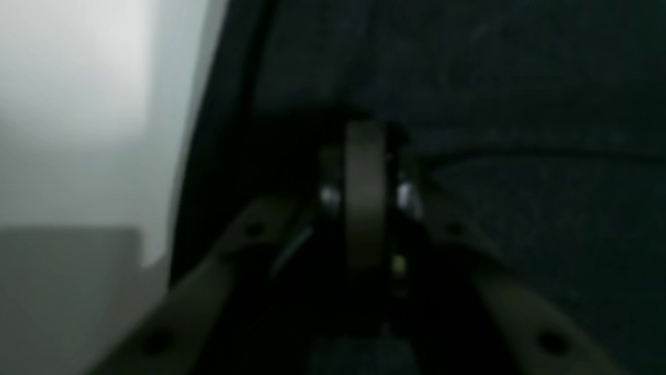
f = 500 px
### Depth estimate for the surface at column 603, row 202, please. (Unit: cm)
12.9 centimeters.

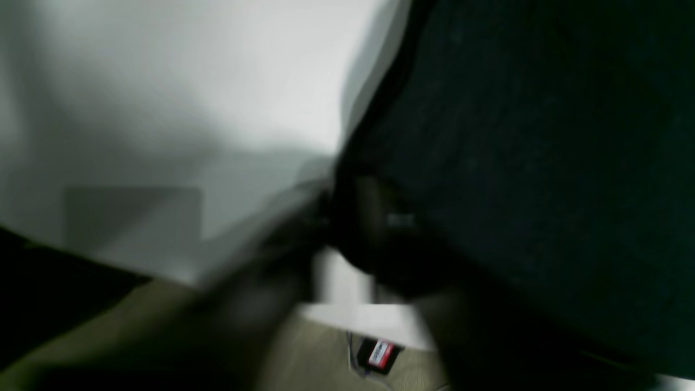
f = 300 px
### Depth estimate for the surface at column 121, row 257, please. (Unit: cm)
11.8 centimeters.

